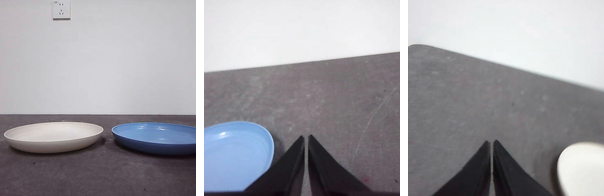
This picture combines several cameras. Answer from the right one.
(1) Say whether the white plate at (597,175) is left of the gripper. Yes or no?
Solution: No
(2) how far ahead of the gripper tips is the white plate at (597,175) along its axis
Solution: 0.171 m
